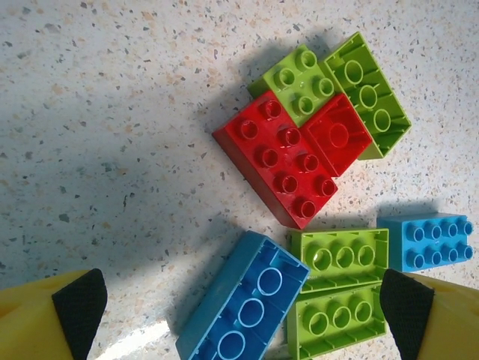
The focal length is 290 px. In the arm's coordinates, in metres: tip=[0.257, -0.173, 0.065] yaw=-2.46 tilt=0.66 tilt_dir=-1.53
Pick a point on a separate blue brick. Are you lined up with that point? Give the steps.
Separate blue brick: at (426, 240)
Where the gripper would land if it went straight down: (197, 253)
Offset right in the picture ≈ 0.141 m
Offset up in the picture ≈ -0.001 m
Picture right, in the arm's axes = (cos(yaw), sin(yaw)) = (cos(-2.46), sin(-2.46)) = (-0.777, -0.630)
Picture up, in the arm's axes = (-sin(yaw), cos(yaw)) = (0.630, -0.777)
Move = offset right × picture right + offset up × picture up = 0.141 × (-0.777, -0.630) + (-0.001) × (0.630, -0.777) = (-0.110, -0.088) m
New position = tip + move = (0.257, -0.173) + (-0.110, -0.088) = (0.147, -0.261) m
Length of the move = √((-0.110)² + (-0.088)²) = 0.141 m
Lined up (within 0.02 m)? 0.141 ≥ 0.02, so no
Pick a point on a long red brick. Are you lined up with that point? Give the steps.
Long red brick: at (281, 161)
Where the gripper would land if it went straight down: (197, 253)
Offset right in the picture ≈ 0.035 m
Offset up in the picture ≈ 0.045 m
Picture right, in the arm's axes = (cos(yaw), sin(yaw)) = (cos(-2.46), sin(-2.46)) = (-0.777, -0.630)
Picture up, in the arm's axes = (-sin(yaw), cos(yaw)) = (0.630, -0.777)
Move = offset right × picture right + offset up × picture up = 0.035 × (-0.777, -0.630) + 0.045 × (0.630, -0.777) = (0.001, -0.057) m
New position = tip + move = (0.257, -0.173) + (0.001, -0.057) = (0.258, -0.230) m
Length of the move = √(0.001² + (-0.057)²) = 0.057 m
Lined up (within 0.02 m)? 0.057 ≥ 0.02, so no
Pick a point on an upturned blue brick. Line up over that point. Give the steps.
Upturned blue brick: at (247, 300)
Where the gripper would land if it went straight down: (197, 253)
Offset right in the picture ≈ 0.016 m
Offset up in the picture ≈ -0.018 m
Picture right, in the arm's axes = (cos(yaw), sin(yaw)) = (cos(-2.46), sin(-2.46)) = (-0.777, -0.630)
Picture up, in the arm's axes = (-sin(yaw), cos(yaw)) = (0.630, -0.777)
Move = offset right × picture right + offset up × picture up = 0.016 × (-0.777, -0.630) + (-0.018) × (0.630, -0.777) = (-0.024, 0.004) m
New position = tip + move = (0.257, -0.173) + (-0.024, 0.004) = (0.233, -0.169) m
Length of the move = √((-0.024)² + 0.004²) = 0.024 m
Lined up before moving (within 0.02 m)? 0.024 ≥ 0.02, so no
